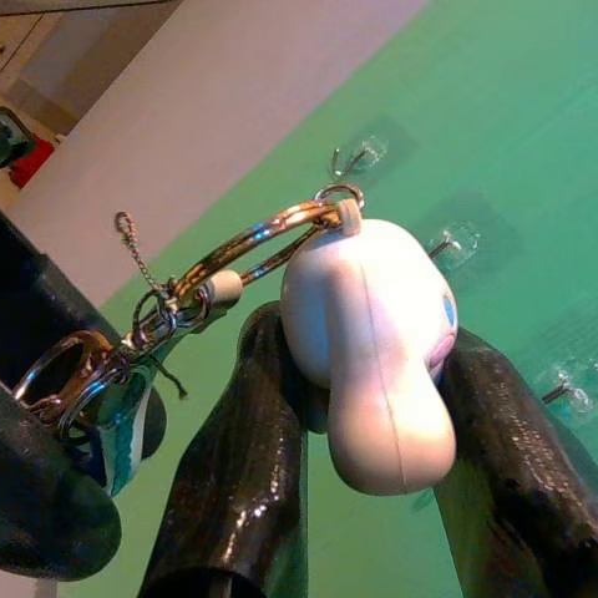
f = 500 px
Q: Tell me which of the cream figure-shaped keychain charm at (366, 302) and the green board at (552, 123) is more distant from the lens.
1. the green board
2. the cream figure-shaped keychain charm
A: 1. the green board
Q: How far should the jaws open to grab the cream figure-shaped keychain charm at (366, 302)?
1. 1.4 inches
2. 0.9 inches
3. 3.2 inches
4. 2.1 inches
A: 2. 0.9 inches
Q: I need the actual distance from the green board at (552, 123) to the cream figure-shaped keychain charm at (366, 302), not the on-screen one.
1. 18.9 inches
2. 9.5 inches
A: 2. 9.5 inches
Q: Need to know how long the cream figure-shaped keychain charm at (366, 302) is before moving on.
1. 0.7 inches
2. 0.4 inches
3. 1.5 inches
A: 3. 1.5 inches
